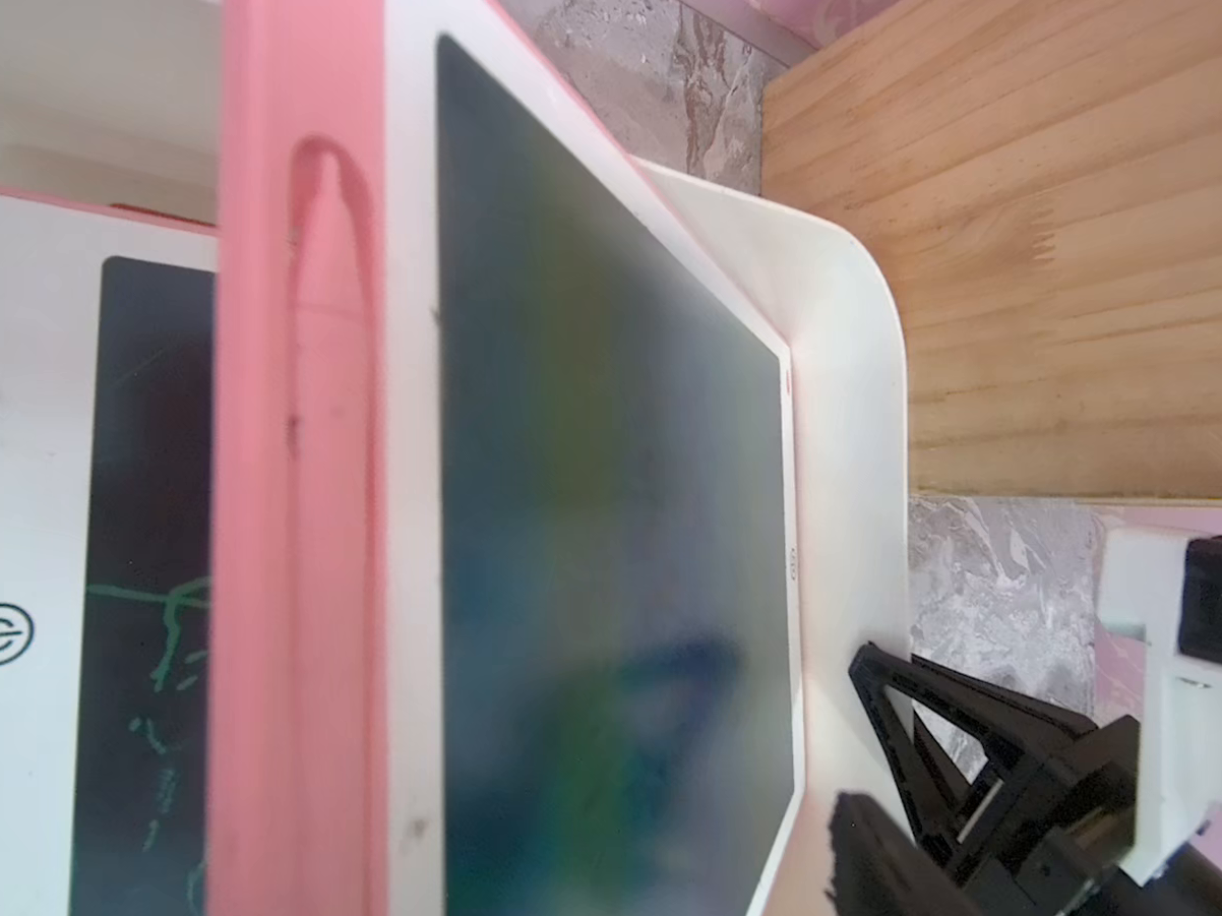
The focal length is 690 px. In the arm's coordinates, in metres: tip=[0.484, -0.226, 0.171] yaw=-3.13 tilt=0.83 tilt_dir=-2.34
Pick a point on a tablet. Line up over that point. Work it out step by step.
Tablet: at (49, 870)
Going straight down, the gripper lands at: (327, 655)
Error right in the image ≈ -0.063 m
Error up in the image ≈ -0.039 m
Image right, in the arm's axes = (cos(yaw), sin(yaw)) = (cos(-3.13), sin(-3.13)) = (-1.000, -0.012)
Image up, in the arm's axes = (-sin(yaw), cos(yaw)) = (0.012, -1.000)
Move = error right * image right + error up * image up = -0.063 * (-1.000, -0.012) + (-0.039) * (0.012, -1.000) = (0.063, 0.040) m
Target = tip + move = (0.484, -0.226) + (0.063, 0.040) = (0.547, -0.186) m
Distance to move = sqrt(0.063^2 + 0.040^2) = 0.075 m
Lined up before the move (within 0.02 m)? 0.075 >= 0.02, so no
